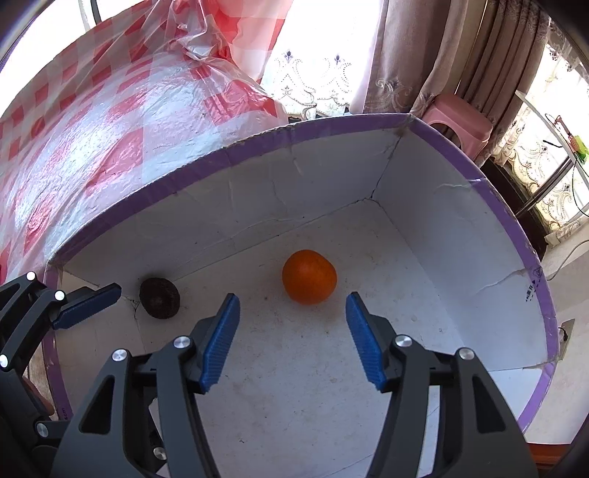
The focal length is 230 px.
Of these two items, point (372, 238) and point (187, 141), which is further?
point (372, 238)

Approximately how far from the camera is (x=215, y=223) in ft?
0.544

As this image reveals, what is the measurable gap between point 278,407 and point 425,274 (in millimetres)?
190

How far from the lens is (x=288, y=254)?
0.215 m

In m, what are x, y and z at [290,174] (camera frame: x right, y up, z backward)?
(-0.002, 0.049, -0.160)

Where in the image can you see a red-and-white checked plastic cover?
(91, 121)

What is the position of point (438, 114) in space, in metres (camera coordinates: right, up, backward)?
(0.577, 0.510, -0.663)

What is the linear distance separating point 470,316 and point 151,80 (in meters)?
0.460

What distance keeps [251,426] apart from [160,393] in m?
0.148

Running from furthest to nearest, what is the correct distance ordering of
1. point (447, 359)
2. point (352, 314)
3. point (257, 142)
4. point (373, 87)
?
1. point (373, 87)
2. point (257, 142)
3. point (352, 314)
4. point (447, 359)

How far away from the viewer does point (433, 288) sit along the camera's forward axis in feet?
0.651

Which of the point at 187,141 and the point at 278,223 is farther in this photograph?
the point at 278,223

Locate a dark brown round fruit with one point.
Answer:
[159,296]

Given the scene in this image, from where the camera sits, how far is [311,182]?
0.586 feet

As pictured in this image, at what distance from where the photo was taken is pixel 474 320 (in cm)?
15.6

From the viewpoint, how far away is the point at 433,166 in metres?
0.153

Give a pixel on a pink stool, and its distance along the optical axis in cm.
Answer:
(460, 121), 60.5 cm

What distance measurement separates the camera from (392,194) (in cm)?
21.3

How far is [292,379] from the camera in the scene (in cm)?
16.6

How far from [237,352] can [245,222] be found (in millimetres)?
112
